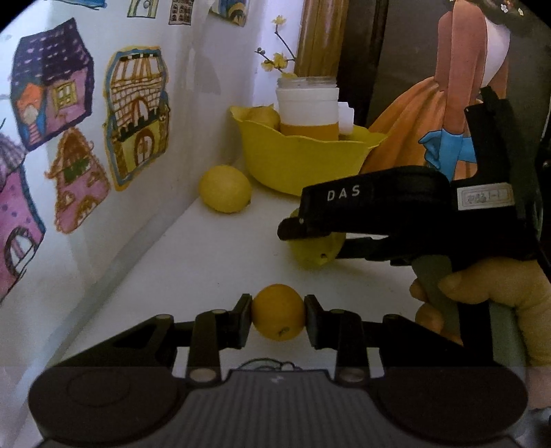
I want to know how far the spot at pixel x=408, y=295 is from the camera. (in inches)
9.0
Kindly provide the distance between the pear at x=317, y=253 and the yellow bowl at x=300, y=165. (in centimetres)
12.9
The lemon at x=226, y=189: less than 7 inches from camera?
No.
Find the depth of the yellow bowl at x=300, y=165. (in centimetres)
29.1
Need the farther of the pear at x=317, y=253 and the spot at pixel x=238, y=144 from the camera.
spot at pixel x=238, y=144
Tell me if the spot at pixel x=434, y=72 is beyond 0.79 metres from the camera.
No.
